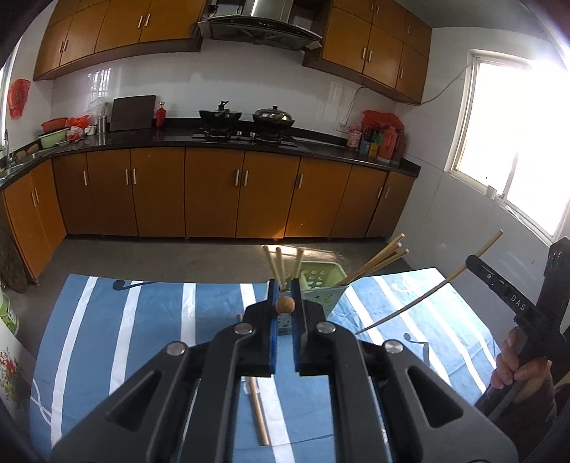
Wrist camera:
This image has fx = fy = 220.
From the viewpoint of this photo, pixel (324,104) is 1.8 m away.
In this image, the depth of pixel (271,140) is roughly 1.5 m.
Of pixel (441,114) and pixel (191,317), the lower depth value goes to pixel (191,317).
